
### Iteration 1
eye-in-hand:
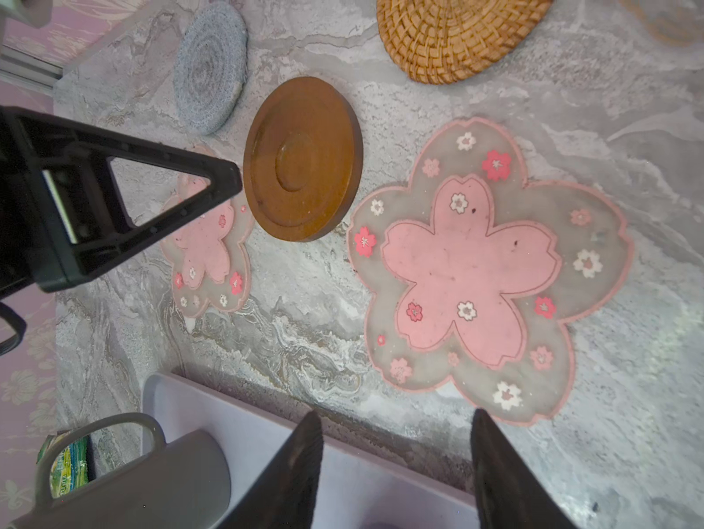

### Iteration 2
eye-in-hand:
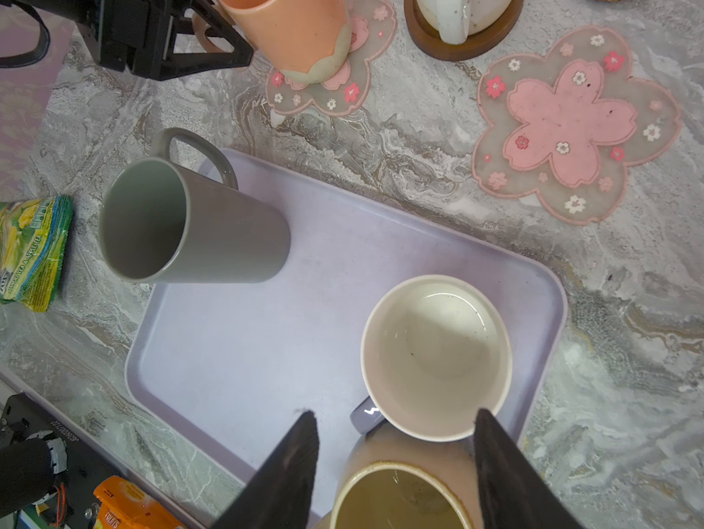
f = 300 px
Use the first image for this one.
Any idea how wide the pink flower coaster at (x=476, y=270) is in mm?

140

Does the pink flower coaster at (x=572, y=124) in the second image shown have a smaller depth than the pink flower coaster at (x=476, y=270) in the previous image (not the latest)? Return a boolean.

false

